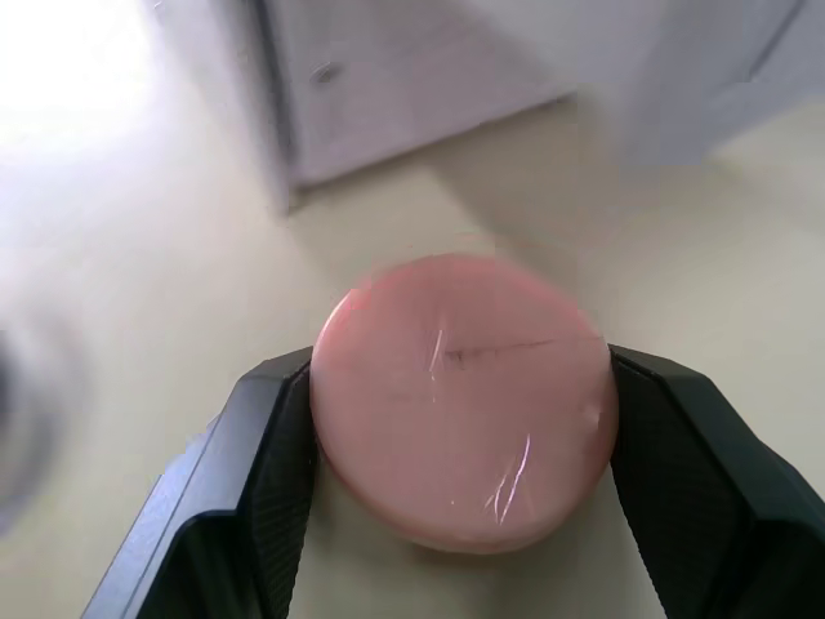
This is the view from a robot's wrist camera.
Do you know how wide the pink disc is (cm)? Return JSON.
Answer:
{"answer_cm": 5.4}
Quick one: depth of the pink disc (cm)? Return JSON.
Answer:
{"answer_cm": 8.5}
